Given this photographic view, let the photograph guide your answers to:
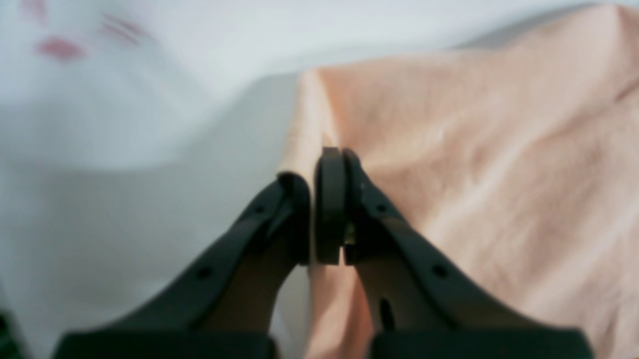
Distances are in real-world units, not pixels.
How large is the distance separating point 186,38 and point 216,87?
0.031 metres

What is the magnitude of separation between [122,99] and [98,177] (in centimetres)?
5.1

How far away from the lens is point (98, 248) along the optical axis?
0.178m

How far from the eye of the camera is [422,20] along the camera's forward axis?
142mm

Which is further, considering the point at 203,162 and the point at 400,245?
the point at 203,162

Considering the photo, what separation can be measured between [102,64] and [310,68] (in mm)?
127

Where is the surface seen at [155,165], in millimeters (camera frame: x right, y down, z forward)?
(-106, -11, 168)

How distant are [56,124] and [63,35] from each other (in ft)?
0.173

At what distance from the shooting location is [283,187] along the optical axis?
0.316ft

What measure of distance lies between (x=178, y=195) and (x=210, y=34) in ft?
0.324

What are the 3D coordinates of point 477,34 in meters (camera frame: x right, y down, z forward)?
(0.081, -0.078, 0.142)

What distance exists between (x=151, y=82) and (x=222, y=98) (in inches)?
1.70

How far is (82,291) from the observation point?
0.607 ft

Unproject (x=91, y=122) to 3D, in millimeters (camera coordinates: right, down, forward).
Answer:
(-143, -37, 164)

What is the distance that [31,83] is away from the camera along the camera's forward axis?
0.162m

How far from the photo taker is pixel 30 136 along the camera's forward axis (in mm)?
166

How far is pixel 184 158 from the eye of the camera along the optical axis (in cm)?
16.8

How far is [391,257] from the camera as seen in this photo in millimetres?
74

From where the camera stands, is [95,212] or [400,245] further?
[95,212]

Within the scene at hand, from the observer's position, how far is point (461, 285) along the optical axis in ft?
0.192
